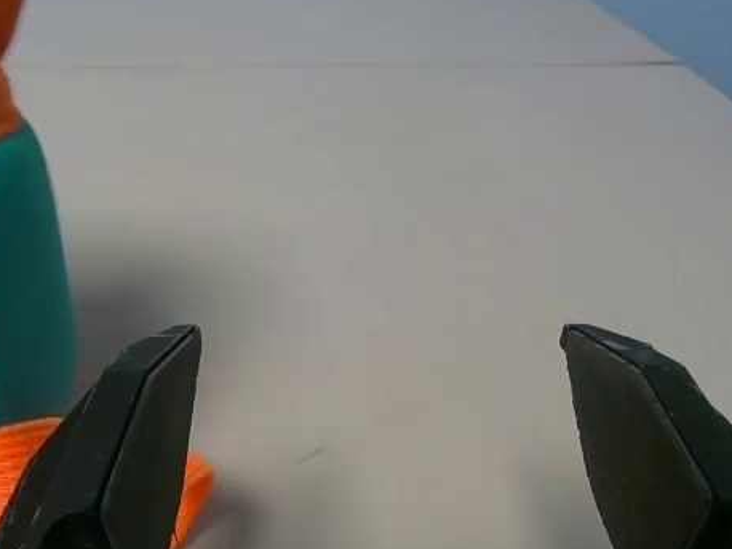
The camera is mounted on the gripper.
### Give me the depth of pixel (149, 517). In cm, please.
8.7

### Say the depth of pixel (3, 174). In cm, please.
11.8

### Is it more than 20 centimetres from the camera to pixel (95, 489)?
No.

### Identify whichever of pixel (664, 540) and pixel (80, 350) lies farther from the camera.
pixel (80, 350)

### What's the distance to pixel (211, 450) from the camera position in cm?
18.5

### I'd like the distance from the camera to pixel (721, 540). In cm, please.
7.9

### how far is it pixel (664, 540) to pixel (80, 350)
In cm, please.
18.8

